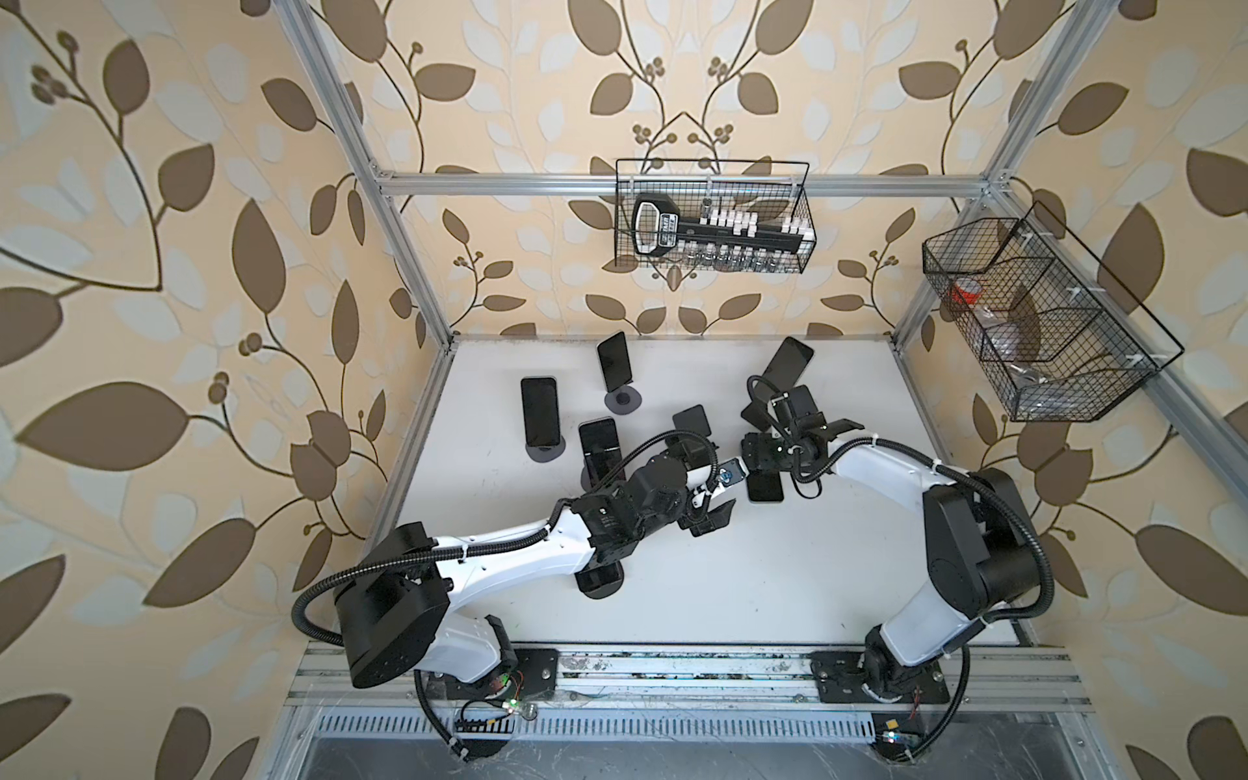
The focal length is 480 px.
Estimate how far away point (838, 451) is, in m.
0.624
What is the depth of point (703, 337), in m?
1.272
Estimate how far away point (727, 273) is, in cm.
113.5
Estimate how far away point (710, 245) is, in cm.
88.9
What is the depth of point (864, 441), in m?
0.618
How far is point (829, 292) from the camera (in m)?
1.150
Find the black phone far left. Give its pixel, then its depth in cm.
(541, 404), 95.3 cm
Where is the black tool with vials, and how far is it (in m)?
(658, 225), 0.857 m
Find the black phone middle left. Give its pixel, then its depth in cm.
(600, 443), 88.9 cm
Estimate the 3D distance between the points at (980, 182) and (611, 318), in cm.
82.9
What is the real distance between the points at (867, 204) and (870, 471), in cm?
64.0
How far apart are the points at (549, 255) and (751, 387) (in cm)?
57.2
